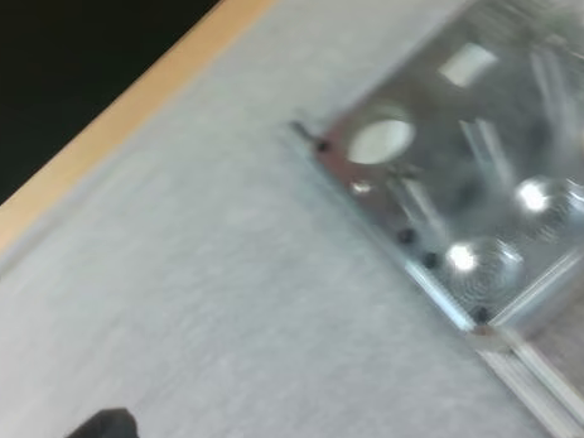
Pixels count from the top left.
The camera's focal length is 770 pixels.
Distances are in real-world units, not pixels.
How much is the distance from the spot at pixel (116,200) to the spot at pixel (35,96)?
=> Roughly 39.3 centimetres
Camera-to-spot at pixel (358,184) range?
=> Roughly 48.8 centimetres
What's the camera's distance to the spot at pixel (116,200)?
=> Roughly 65.6 centimetres
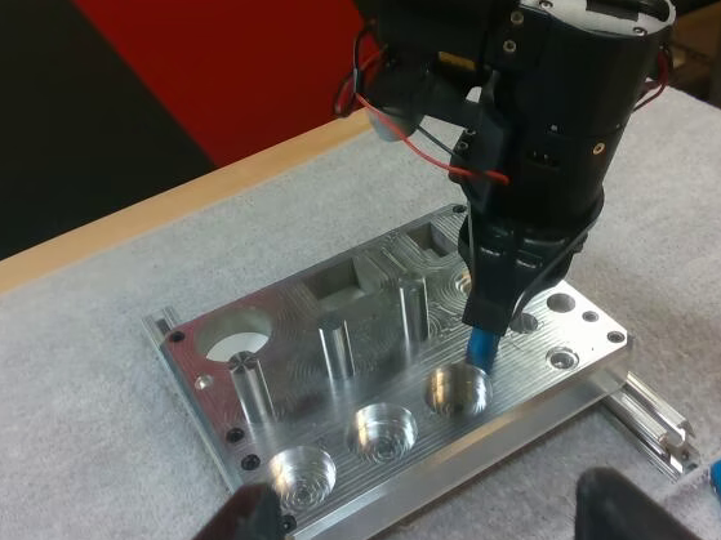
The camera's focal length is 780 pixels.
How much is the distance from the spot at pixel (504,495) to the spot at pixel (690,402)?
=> Roughly 13.5 centimetres
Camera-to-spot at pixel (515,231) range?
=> Roughly 33.8 centimetres
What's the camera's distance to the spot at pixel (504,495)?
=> Roughly 45.8 centimetres
